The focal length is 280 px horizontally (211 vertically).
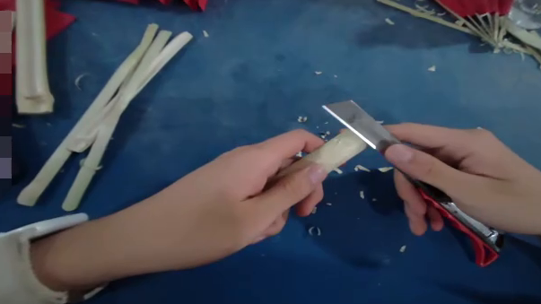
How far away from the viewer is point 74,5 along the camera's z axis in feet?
0.957

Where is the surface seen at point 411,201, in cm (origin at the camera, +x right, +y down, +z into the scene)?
(10.3, 4.8, 18.9)

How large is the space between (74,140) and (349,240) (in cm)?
23.5

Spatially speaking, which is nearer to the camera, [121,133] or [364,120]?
[364,120]

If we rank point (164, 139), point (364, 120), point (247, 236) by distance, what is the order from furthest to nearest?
1. point (164, 139)
2. point (364, 120)
3. point (247, 236)

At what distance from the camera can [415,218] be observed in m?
0.191

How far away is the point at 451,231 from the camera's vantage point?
21.9cm

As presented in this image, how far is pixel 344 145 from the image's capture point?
0.183 m

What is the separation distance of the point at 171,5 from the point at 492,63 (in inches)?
14.12

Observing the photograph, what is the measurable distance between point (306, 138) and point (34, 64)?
0.786 ft

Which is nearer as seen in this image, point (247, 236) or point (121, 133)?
point (247, 236)

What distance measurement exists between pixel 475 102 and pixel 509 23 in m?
0.177

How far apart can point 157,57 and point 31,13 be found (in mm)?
115

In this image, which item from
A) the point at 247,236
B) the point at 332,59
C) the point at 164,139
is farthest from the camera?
the point at 332,59

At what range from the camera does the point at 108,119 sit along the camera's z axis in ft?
0.794

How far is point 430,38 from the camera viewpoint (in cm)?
30.6

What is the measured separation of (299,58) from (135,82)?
0.500 feet

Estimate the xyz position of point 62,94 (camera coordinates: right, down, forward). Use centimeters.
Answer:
(-16.7, -6.2, 25.4)

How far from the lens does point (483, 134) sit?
6.32 inches

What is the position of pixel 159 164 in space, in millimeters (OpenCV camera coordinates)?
(-84, 14, 232)

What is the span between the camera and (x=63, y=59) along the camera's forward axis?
26.9 centimetres

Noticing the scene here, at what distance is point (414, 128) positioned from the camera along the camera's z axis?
0.175 meters
